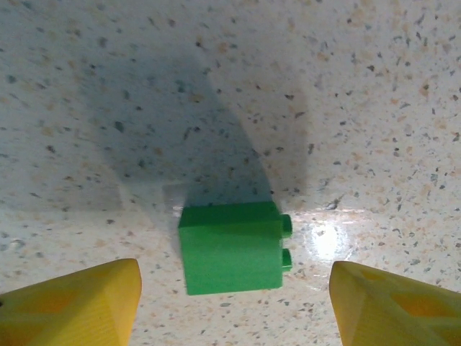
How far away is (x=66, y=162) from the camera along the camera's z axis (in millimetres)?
107

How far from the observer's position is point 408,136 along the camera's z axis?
11.0cm

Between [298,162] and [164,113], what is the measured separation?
2.16 inches

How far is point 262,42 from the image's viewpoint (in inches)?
3.80

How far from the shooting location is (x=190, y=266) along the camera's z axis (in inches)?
4.17

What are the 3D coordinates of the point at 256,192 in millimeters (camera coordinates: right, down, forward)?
(10, 8, 114)

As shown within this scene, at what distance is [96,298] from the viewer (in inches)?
2.61

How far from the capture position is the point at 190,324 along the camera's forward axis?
0.440 ft

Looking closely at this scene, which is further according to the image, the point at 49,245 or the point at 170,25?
the point at 49,245

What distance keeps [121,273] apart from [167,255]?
42 millimetres

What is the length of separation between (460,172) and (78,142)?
0.154 meters

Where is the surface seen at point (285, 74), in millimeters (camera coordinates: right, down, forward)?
(20, -35, 100)

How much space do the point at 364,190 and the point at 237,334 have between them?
9.2 centimetres

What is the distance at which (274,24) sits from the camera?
9.5cm

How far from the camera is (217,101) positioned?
102mm

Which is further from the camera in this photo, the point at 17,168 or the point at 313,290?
the point at 313,290
